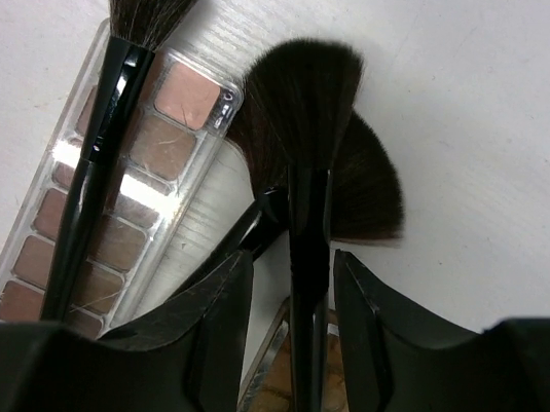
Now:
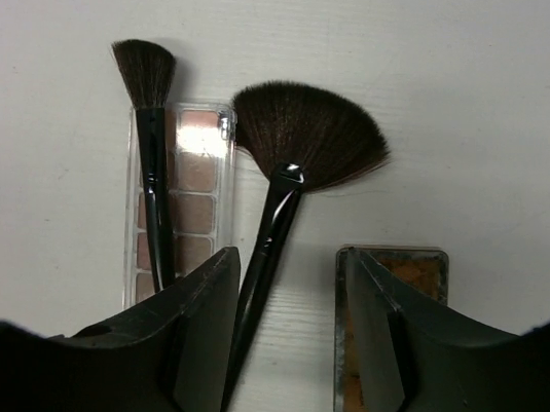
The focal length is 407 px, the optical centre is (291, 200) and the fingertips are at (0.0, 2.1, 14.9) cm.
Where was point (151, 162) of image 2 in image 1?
[109, 118]
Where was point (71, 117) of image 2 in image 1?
out of view
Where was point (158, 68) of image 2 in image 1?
out of view
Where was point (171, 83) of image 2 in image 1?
[178, 24]
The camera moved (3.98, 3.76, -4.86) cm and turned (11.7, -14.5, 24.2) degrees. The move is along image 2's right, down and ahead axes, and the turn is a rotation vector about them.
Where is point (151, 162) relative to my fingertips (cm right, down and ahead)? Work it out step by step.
In image 1: (109, 118)
Lens distortion: small
Without the rotation = (109, 118) rotated by (-11.7, 14.5, -24.2) degrees = (221, 258)
Disparity in y = 258 - 162 = 96 px
Pixels from centre = 258 - 200 = 58 px
Depth = (focal length * move down - pixels from centre * move ahead) / disparity = (407 * 3.76 - 58 * (-4.86)) / 96 = (1530.32 - (-281.88)) / 96 = 1812.2 / 96 = 18.9 cm
Right of the camera = (x - centre x) * depth / focal length = (151 - 291) * 18.9 / 407 = -6.5 cm
Down from the camera = (y - centre y) * depth / focal length = (162 - 200) * 18.9 / 407 = -1.8 cm
From the fingertips = (right, down, depth) - fingertips = (-6.5, -1.8, 18.9) - (0.0, 2.1, 14.9) = (-6.5, -3.9, 4.0) cm
Would the fingertips close on that exact spot? no
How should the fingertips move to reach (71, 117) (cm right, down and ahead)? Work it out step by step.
In image 1: out of view, so can't triangulate
Depth ~ 21.0 cm
Right of the camera = (x - centre x) * depth / focal length = (71 - 291) * 21.0 / 407 = -11.4 cm
Down from the camera = (y - centre y) * depth / focal length = (117 - 200) * 21.0 / 407 = -4.3 cm
From the fingertips = (right, down, depth) - fingertips = (-11.4, -4.3, 21.0) - (0.0, 2.1, 14.9) = (-11.4, -6.4, 6.1) cm
Would the fingertips close on that exact spot? no
